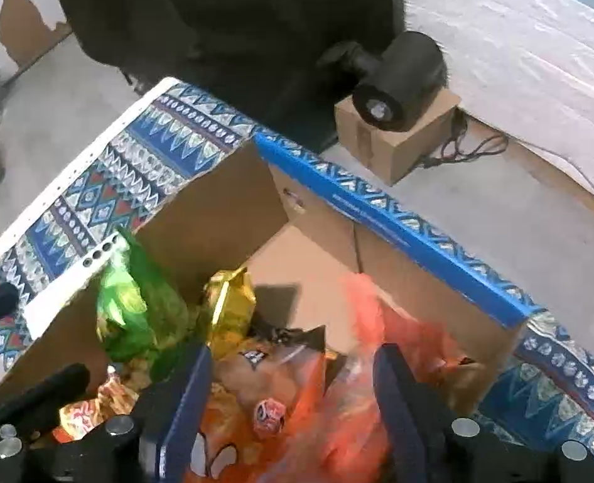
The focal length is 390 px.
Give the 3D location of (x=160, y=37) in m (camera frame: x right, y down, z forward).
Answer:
(-0.202, -0.307, 0.498)

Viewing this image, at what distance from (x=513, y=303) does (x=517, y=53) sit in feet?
2.162

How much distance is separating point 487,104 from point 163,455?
89.1 cm

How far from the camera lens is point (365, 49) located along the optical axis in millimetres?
729

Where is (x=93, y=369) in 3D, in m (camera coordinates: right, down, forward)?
(-0.165, 0.102, 0.271)

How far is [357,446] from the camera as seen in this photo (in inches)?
5.73

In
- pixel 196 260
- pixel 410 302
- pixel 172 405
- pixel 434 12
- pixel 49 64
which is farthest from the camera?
pixel 49 64

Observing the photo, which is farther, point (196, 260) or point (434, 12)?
point (434, 12)

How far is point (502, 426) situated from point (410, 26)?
32.16 inches

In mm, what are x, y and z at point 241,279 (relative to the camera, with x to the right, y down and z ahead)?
(-38, 26, 262)

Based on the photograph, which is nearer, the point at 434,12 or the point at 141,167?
the point at 141,167

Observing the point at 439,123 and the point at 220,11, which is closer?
the point at 220,11

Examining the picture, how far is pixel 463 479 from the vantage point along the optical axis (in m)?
0.063

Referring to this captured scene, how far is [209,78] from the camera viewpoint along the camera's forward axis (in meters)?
0.560

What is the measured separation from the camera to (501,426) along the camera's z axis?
0.736 feet

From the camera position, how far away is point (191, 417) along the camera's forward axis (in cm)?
9.1

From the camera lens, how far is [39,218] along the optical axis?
0.440 metres

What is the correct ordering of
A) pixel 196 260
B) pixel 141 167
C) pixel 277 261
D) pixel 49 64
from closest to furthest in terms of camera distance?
pixel 196 260
pixel 277 261
pixel 141 167
pixel 49 64

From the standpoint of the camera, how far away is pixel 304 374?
0.190 meters

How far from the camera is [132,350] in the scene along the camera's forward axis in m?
0.205

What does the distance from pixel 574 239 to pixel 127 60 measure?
3.075 ft

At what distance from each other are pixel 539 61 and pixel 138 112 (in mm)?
700

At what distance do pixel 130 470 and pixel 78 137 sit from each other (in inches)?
55.28
